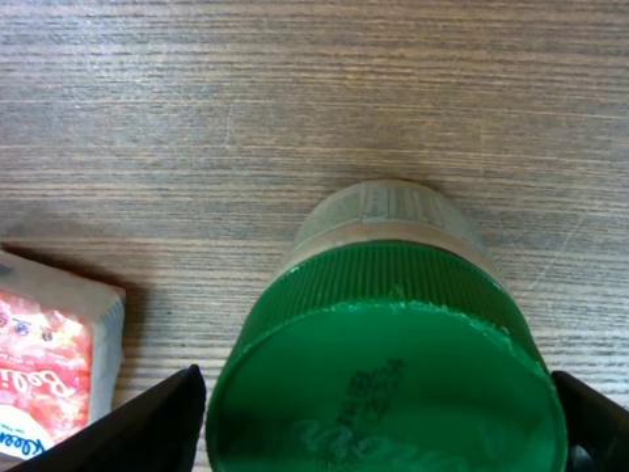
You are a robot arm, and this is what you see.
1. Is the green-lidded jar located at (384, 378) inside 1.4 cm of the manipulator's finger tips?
No.
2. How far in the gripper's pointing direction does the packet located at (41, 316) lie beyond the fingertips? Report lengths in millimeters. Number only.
40
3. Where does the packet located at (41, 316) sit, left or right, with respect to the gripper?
left
